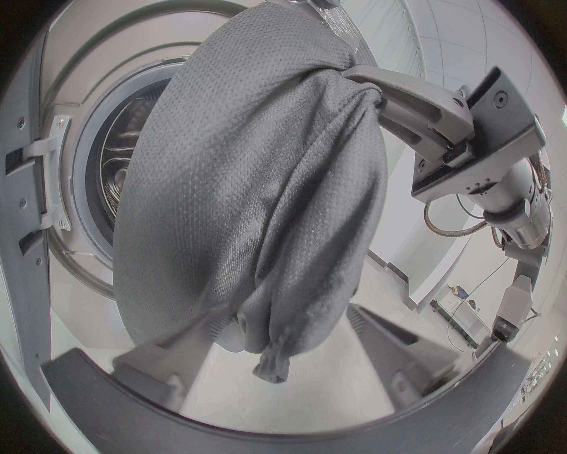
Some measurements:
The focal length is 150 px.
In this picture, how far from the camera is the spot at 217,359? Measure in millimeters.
358 mm, roughly.

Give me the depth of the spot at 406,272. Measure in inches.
Close to 79.8 in.

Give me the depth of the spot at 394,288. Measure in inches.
The depth is 62.4 in.

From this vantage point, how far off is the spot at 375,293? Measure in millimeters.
Maybe 1241 mm.

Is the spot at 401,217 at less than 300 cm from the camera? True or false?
True.

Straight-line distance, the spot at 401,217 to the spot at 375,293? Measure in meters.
About 1.382 m, straight-line.

